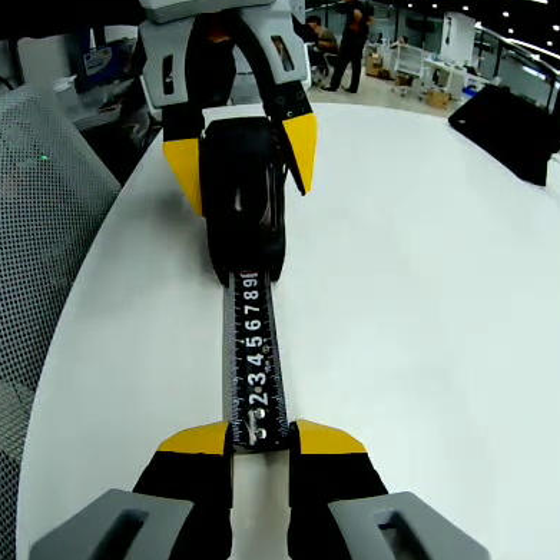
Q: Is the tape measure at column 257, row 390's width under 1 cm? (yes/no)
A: No
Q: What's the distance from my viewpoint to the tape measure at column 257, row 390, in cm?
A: 12.6 cm
